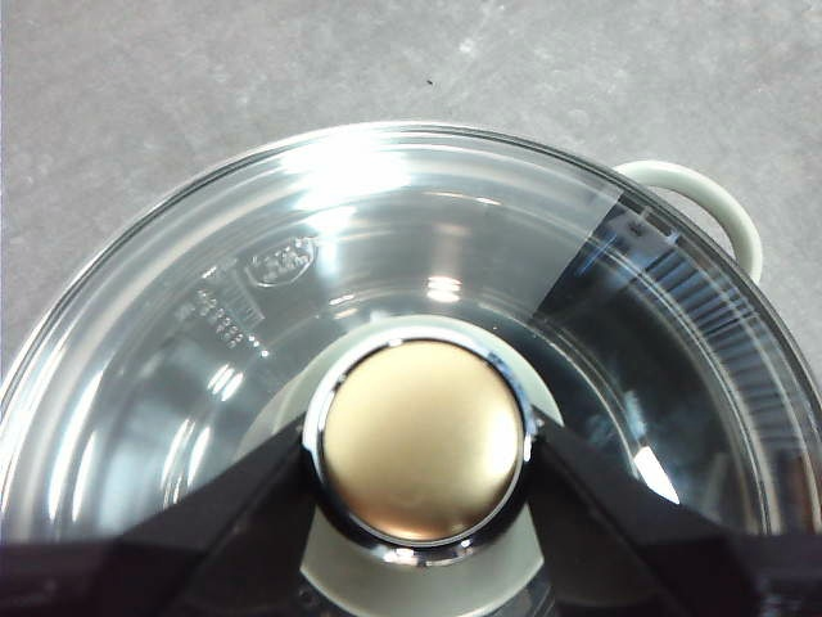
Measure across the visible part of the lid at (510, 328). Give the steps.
Real size ≈ 20.9 cm
Edges: (34, 335), (781, 325)
Apparent size = √((781 - 34)² + (335 - 325)²) = 747 px
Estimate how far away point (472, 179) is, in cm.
19.5
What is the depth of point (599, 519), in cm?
8.6
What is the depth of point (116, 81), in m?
0.404
